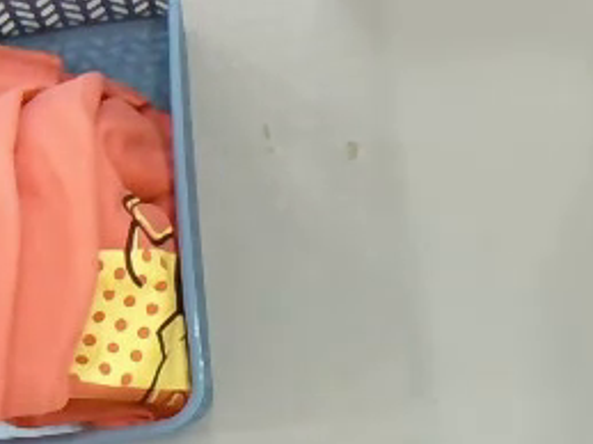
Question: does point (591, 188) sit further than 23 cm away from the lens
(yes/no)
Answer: Yes.

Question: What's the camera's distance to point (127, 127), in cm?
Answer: 44.1

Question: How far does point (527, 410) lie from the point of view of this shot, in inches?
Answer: 19.9

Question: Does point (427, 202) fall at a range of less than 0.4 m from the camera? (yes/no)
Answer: No.

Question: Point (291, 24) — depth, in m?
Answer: 0.581

